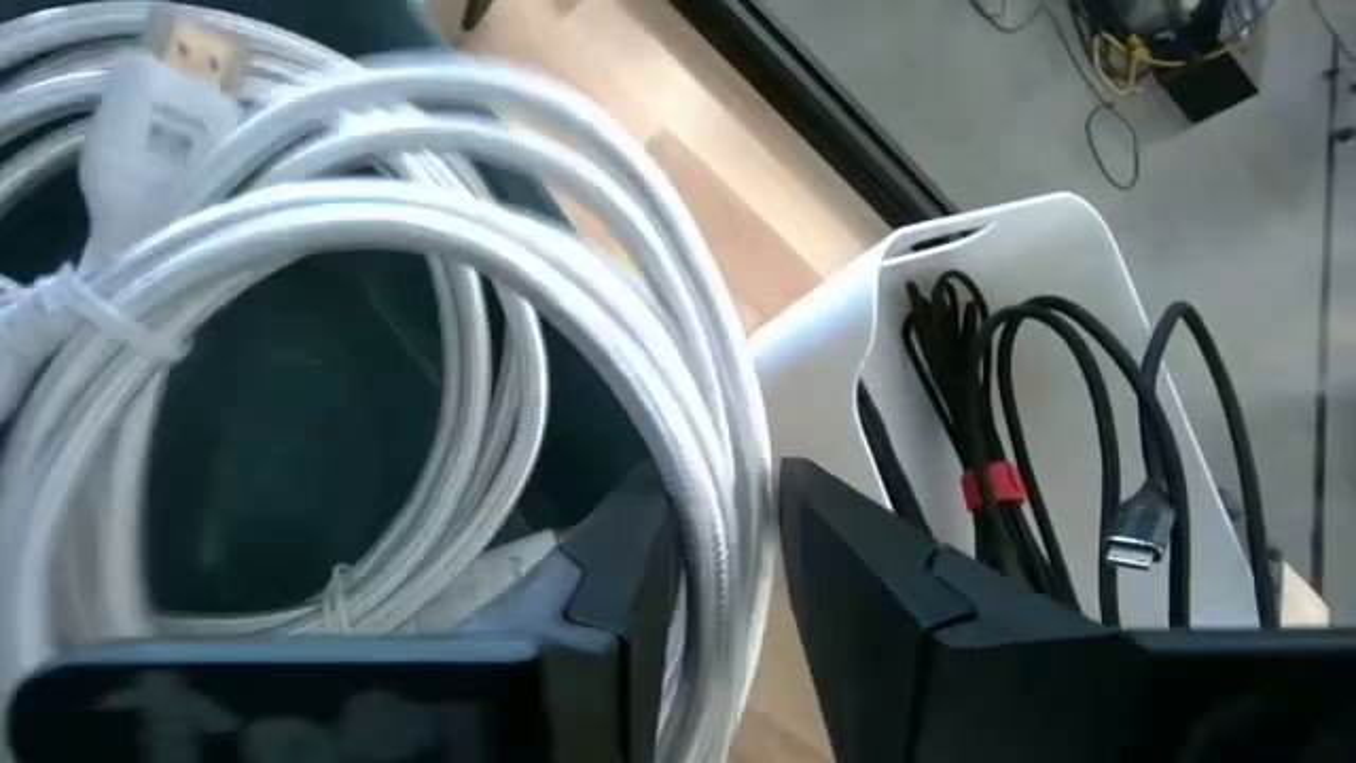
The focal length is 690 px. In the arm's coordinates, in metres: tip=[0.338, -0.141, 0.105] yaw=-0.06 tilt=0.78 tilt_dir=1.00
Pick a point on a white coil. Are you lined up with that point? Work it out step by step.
White coil: at (710, 499)
Spot straight below the gripper: (740, 497)
Offset right in the image ≈ -0.007 m
Offset up in the image ≈ -0.001 m
Image right, in the arm's axes = (cos(yaw), sin(yaw)) = (cos(-0.06), sin(-0.06)) = (0.998, -0.060)
Image up, in the arm's axes = (-sin(yaw), cos(yaw)) = (0.060, 0.998)
Move = offset right × image right + offset up × image up = -0.007 × (0.998, -0.060) + (-0.001) × (0.060, 0.998) = (-0.007, -0.001) m
Goal = tip + move = (0.338, -0.141) + (-0.007, -0.001) = (0.331, -0.142) m
Distance to move = √((-0.007)² + (-0.001)²) = 0.007 m
Lined up (within 0.02 m)? 0.007 < 0.02, so yes
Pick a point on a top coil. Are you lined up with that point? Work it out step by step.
Top coil: at (320, 236)
Spot straight below the gripper: (740, 497)
Offset right in the image ≈ -0.066 m
Offset up in the image ≈ 0.040 m
Image right, in the arm's axes = (cos(yaw), sin(yaw)) = (cos(-0.06), sin(-0.06)) = (0.998, -0.060)
Image up, in the arm's axes = (-sin(yaw), cos(yaw)) = (0.060, 0.998)
Move = offset right × image right + offset up × image up = -0.066 × (0.998, -0.060) + 0.040 × (0.060, 0.998) = (-0.063, 0.044) m
Goal = tip + move = (0.338, -0.141) + (-0.063, 0.044) = (0.275, -0.097) m
Distance to move = √((-0.063)² + 0.044²) = 0.077 m
Lined up (within 0.02 m)? 0.077 ≥ 0.02, so no
